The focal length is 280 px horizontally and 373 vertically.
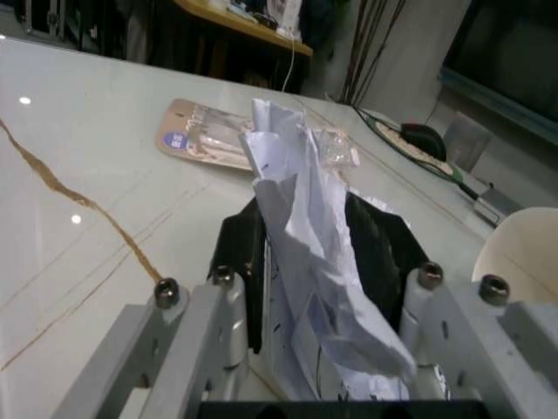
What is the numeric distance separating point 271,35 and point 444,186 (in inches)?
43.10

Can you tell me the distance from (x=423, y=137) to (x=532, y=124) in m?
1.62

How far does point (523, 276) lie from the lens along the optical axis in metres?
0.21

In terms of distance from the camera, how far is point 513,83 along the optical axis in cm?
171.7

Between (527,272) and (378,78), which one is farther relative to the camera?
(378,78)

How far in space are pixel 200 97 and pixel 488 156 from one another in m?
2.23

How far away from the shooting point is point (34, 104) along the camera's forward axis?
195mm

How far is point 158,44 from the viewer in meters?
1.81

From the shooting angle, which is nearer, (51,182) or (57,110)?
(51,182)

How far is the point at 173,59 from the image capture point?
71.29 inches

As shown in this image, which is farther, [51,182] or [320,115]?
[320,115]

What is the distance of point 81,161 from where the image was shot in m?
0.17

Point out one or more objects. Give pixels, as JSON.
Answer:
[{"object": "crumpled white wrapper", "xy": [305, 227]}]

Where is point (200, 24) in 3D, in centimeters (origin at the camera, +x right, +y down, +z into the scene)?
(-29.7, -53.9, 109.0)

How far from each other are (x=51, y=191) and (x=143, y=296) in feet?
0.24

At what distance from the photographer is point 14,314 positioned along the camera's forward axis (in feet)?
0.34

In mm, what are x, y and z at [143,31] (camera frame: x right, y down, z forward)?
(-821, -821, 1728)

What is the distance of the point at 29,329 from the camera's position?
0.10 meters
